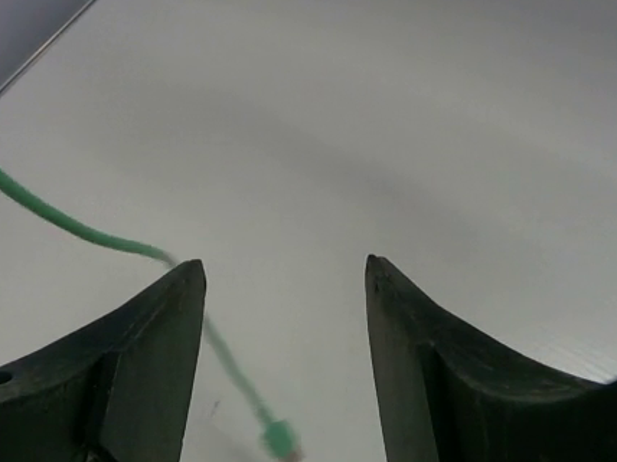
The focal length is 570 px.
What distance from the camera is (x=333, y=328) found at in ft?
1.33

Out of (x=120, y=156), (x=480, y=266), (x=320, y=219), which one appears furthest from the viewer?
(x=120, y=156)

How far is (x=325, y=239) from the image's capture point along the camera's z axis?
43.8cm

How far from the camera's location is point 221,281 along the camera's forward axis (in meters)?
0.44

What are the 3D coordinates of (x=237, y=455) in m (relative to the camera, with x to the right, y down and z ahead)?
(-0.047, 0.148, 0.382)

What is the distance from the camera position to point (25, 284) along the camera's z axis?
1.604 feet

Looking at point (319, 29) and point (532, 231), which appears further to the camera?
point (319, 29)

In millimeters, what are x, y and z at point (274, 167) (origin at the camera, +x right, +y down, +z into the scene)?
(-29, -54, 480)

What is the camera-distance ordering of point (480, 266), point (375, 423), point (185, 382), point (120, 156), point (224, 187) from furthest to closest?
1. point (120, 156)
2. point (224, 187)
3. point (480, 266)
4. point (375, 423)
5. point (185, 382)

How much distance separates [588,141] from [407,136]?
5.35 inches

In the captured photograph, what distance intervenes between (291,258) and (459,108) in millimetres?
184

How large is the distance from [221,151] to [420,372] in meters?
0.44

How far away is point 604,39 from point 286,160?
282 mm

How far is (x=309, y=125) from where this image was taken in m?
0.49

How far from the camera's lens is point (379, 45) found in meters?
0.52

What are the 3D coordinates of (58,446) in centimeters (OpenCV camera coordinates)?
(-2.7, 2.4, 6.3)

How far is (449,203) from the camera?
0.43 metres

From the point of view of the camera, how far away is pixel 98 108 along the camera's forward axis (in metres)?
0.57

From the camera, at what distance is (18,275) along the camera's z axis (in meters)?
0.49

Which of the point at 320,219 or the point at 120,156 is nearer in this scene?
the point at 320,219

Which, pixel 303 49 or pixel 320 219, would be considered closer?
pixel 320 219

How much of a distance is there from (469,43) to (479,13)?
0.04 metres

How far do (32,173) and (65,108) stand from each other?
0.258 ft
